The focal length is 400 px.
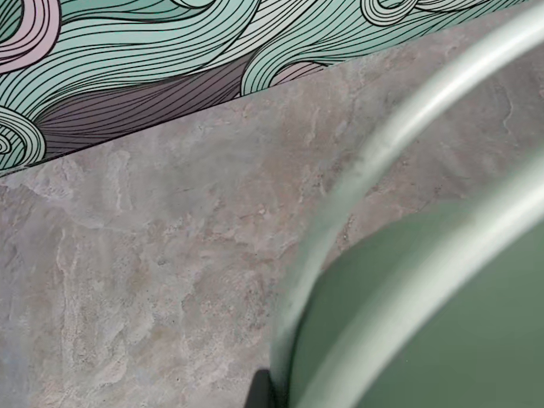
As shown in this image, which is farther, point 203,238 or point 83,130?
point 83,130

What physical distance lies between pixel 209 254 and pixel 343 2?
416 millimetres

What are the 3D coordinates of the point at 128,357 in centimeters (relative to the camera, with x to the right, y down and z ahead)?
(-16.0, 15.8, 46.7)

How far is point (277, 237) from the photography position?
510mm

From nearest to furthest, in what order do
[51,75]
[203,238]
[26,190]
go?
[203,238]
[51,75]
[26,190]

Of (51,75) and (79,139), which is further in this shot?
(79,139)

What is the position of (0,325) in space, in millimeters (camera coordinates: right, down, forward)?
(-333, 137, 511)

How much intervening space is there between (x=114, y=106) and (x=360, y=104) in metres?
0.392

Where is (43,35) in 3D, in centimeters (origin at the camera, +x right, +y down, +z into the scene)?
(-30.5, -21.2, 51.8)

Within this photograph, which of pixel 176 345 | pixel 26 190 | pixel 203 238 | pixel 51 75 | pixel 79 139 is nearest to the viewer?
pixel 176 345

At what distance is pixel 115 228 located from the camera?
21.88 inches

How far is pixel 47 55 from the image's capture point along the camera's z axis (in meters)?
0.540

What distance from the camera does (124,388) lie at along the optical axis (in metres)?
0.451

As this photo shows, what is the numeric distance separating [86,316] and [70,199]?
180 millimetres

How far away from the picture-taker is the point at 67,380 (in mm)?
466

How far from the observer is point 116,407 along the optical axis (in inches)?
17.42

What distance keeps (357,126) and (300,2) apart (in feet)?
0.651

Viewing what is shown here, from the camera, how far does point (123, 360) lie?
1.531 ft

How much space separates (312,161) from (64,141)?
41.3 centimetres

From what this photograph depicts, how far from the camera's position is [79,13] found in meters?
0.509

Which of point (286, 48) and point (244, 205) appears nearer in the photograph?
point (244, 205)

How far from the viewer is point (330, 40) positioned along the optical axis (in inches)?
25.35

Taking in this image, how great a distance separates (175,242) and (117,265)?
0.078m
